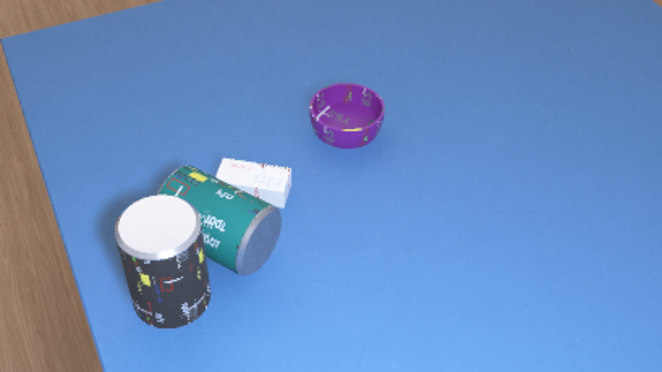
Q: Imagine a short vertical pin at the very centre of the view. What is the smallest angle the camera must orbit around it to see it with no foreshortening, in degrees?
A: 46
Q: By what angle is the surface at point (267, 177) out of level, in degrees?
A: 0
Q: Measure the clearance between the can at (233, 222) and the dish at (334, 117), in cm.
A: 14.5
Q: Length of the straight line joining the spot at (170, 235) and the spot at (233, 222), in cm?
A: 7.9
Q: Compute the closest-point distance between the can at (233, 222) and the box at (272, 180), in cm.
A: 1.4
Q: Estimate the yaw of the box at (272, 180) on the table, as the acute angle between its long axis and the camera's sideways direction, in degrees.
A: 11
